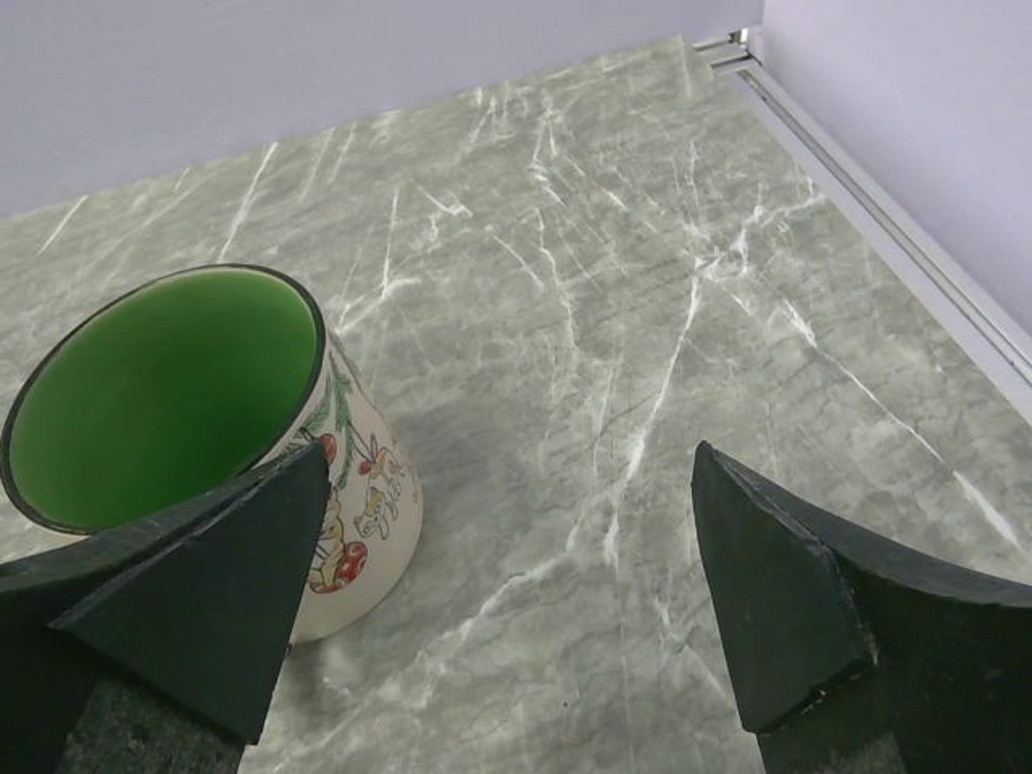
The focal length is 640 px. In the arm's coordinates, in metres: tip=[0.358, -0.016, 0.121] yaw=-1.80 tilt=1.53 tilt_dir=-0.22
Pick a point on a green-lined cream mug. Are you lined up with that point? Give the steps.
Green-lined cream mug: pixel (178, 387)
Spot straight below the gripper: (567, 617)
Offset right in the image ≈ -0.133 m
Offset up in the image ≈ 0.064 m
Image right, in the arm's axes = (cos(yaw), sin(yaw)) = (cos(-1.80), sin(-1.80)) = (-0.227, -0.974)
Image up, in the arm's axes = (-sin(yaw), cos(yaw)) = (0.974, -0.227)
Move = offset right · image right + offset up · image up = -0.133 · (-0.227, -0.974) + 0.064 · (0.974, -0.227) = (0.093, 0.115) m
Target = tip + move = (0.358, -0.016) + (0.093, 0.115) = (0.451, 0.099) m
Length of the move = √(0.093² + 0.115²) = 0.148 m
Lined up (within 0.02 m)? 0.148 ≥ 0.02, so no
